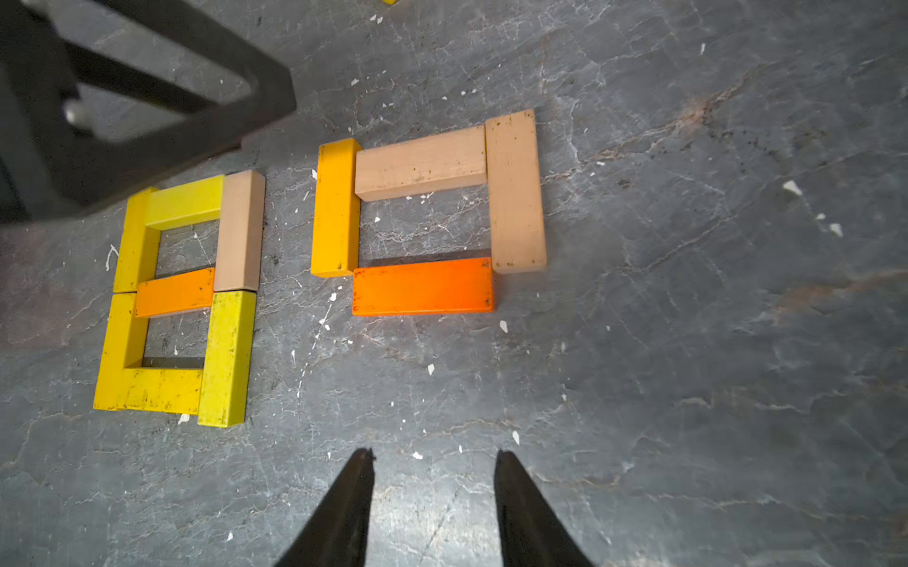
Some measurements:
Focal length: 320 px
length estimate for the yellow block located at 336,233 ... 9.1 cm
true width of the orange bar located at 449,286 ... 2.9 cm
required jaw opening for the yellow block located at 336,233 ... 3.2 cm
the orange bar located at 449,286 overall length ... 8.9 cm
